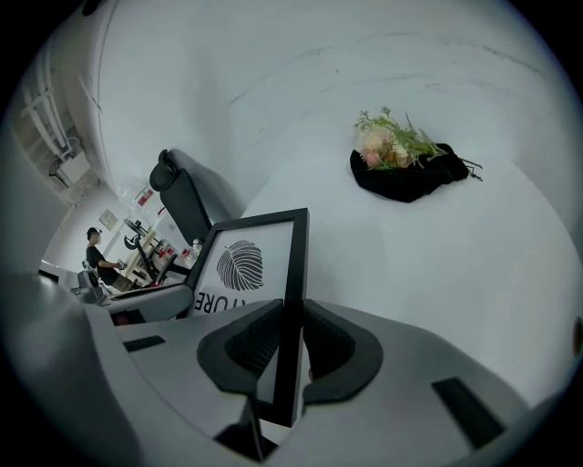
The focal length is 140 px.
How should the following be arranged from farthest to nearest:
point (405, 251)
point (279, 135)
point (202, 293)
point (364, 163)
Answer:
point (279, 135) > point (364, 163) > point (405, 251) > point (202, 293)

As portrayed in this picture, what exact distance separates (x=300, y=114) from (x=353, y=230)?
350mm

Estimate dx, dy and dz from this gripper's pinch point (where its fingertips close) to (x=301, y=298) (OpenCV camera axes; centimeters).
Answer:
(1.4, 0.4, 0.5)

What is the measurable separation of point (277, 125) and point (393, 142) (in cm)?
32.7

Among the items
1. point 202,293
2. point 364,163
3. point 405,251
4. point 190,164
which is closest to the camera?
point 202,293

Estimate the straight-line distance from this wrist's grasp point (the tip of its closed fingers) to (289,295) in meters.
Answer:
0.010

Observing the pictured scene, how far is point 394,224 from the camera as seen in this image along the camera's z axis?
0.195 metres

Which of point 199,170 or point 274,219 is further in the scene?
point 199,170

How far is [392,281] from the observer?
14.9 cm

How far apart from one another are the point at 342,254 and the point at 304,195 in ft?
0.658

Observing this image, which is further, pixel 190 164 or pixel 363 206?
pixel 190 164

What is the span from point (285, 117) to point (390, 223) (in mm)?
393

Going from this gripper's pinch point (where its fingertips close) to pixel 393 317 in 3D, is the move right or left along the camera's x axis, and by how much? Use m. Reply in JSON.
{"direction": "right", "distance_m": 0.124}

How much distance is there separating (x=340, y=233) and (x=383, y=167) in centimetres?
18.2

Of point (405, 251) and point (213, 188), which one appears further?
point (213, 188)

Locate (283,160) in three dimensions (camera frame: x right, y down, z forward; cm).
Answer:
(-3.2, -25.3, 45.2)

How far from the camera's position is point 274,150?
1.414ft

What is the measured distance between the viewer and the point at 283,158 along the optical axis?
1.463 feet

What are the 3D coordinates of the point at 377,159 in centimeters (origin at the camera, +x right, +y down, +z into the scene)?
(18.3, -15.7, 24.9)

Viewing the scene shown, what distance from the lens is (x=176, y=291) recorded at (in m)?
0.113

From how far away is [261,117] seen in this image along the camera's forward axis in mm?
349

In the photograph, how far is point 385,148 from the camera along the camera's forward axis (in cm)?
22.6

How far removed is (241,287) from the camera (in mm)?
131

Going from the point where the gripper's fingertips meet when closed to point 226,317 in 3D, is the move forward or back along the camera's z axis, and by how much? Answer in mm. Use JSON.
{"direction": "back", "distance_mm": 35}

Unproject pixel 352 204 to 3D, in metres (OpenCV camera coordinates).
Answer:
(0.120, -0.055, 0.263)

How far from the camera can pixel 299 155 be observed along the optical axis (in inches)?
16.57

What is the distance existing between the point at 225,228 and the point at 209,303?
0.094 meters
